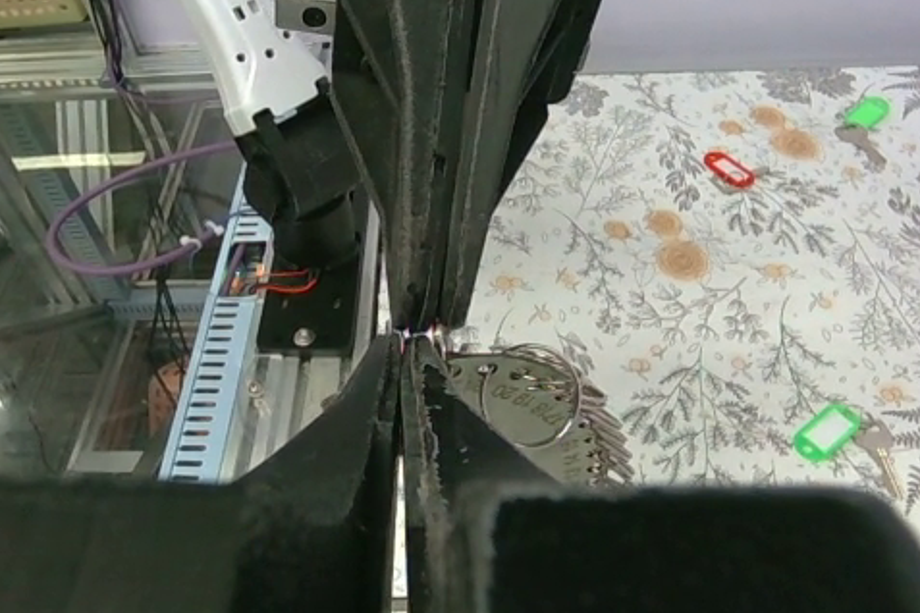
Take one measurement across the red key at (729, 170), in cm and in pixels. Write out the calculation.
Actual size ≈ 4.8 cm
Edge pixels: (706, 153), (751, 186)
Size in pixels = √((751 - 706)² + (186 - 153)²) = 56 px
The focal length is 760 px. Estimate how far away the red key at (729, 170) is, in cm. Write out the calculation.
Depth = focal length · actual size / size in pixels = 760 · 4.8 / 56 = 65.1 cm
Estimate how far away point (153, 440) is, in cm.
50.8
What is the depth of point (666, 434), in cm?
48.4
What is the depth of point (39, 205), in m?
0.68
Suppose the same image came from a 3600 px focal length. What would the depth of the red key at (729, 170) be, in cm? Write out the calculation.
Depth = focal length · actual size / size in pixels = 3600 · 4.8 / 56 = 308.6 cm
